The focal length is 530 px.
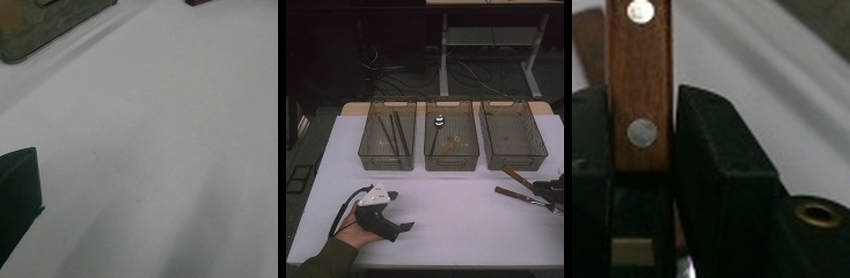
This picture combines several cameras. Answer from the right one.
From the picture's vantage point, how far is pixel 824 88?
0.673 ft

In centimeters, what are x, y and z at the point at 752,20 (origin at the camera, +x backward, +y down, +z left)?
(-21.3, -4.7, -1.5)

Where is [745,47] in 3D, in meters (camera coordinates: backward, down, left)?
(-0.208, -0.035, -0.012)

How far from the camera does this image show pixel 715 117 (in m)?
0.086

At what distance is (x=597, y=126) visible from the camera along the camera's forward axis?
0.082 metres

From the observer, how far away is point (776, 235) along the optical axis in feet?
0.228

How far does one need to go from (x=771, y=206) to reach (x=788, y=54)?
0.471ft

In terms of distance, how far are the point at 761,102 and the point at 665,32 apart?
11.0 cm

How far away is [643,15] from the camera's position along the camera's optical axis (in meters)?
0.091

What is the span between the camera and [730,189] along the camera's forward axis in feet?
0.235

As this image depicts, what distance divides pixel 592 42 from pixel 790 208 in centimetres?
14.3

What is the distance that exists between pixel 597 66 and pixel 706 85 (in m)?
0.041

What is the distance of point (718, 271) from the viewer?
0.246 feet

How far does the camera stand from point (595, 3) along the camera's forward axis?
0.206 meters

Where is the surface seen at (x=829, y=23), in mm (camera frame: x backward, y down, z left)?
(-203, -43, -42)

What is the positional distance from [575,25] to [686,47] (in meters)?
0.044

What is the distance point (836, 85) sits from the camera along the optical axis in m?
0.206
